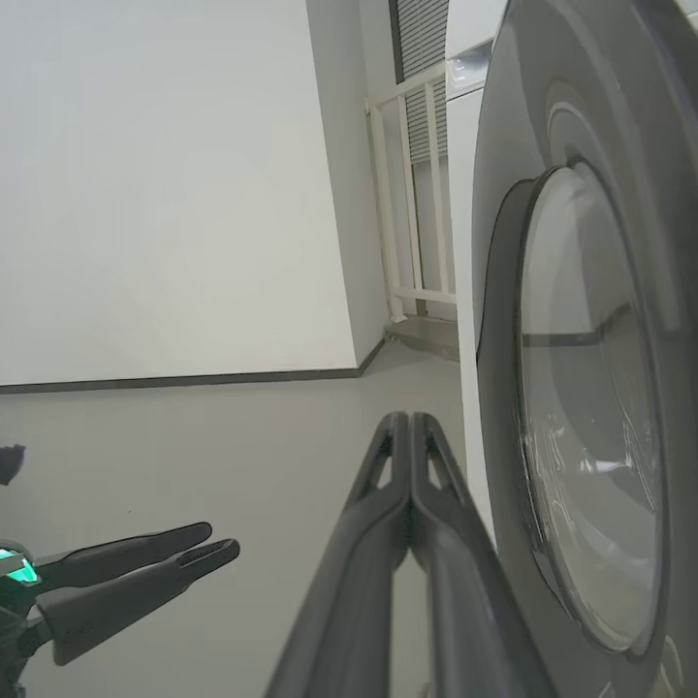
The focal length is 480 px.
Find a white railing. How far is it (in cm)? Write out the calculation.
Position in the image: (410, 224)
Edge pixels: (405, 80), (415, 307)
Apparent span = √((415 − 405)² + (307 − 80)²) = 227 px
Physical span ≈ 80.4 cm
Depth = focal length × physical span / apparent span = 480 × 80.4 / 227 = 170.0 cm
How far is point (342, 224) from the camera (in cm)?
158.1
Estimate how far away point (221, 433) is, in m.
1.31
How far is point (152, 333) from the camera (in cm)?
168.6
